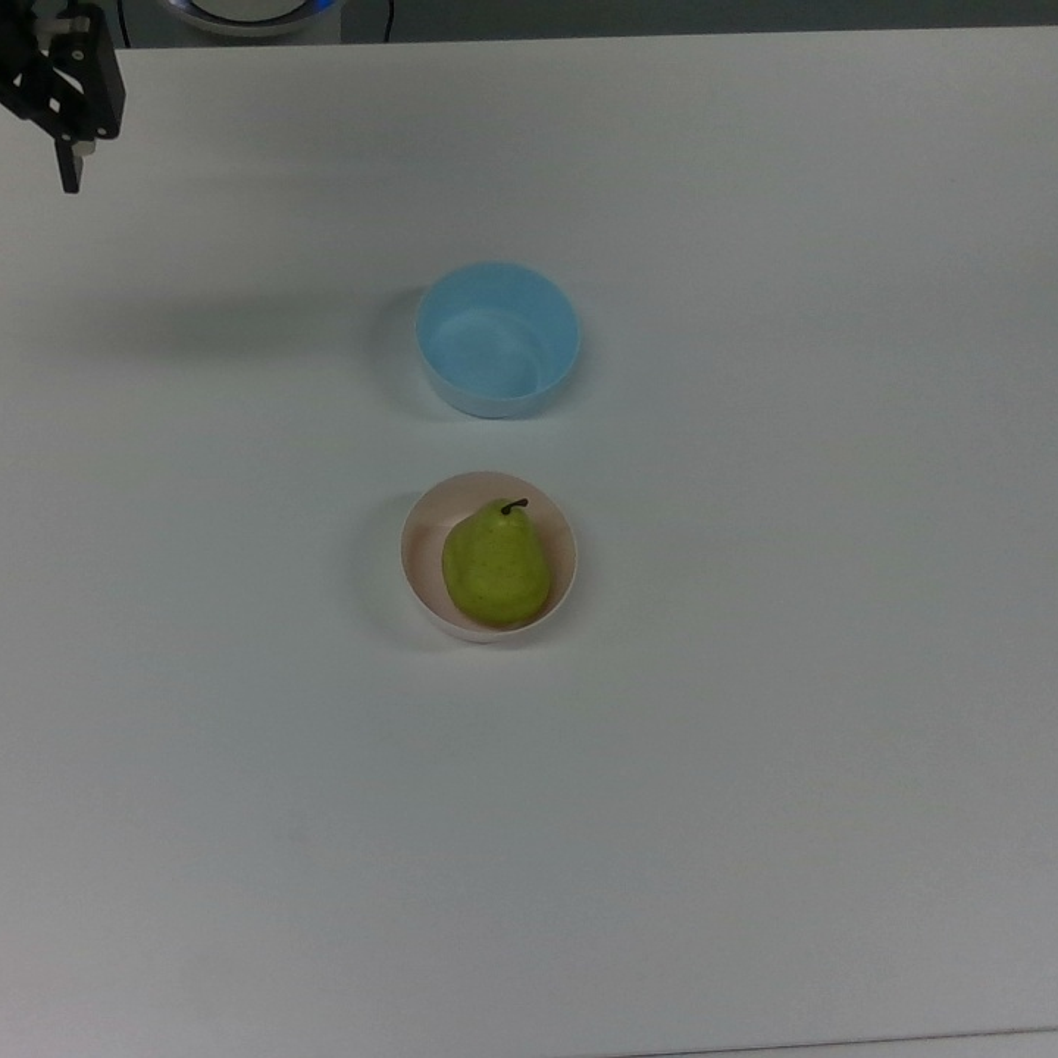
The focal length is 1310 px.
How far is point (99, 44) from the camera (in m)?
0.603
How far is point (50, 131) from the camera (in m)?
0.634
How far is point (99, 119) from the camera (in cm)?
62.5
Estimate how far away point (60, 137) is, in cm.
63.7
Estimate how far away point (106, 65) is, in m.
0.618
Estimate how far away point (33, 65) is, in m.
0.627
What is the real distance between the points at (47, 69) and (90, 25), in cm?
4.6
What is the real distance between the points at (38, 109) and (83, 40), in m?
0.045
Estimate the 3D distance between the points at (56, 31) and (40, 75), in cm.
3.8
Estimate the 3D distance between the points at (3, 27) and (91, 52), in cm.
3.9
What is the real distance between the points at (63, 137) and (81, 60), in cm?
5.2
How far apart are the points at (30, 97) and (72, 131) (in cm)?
2.7
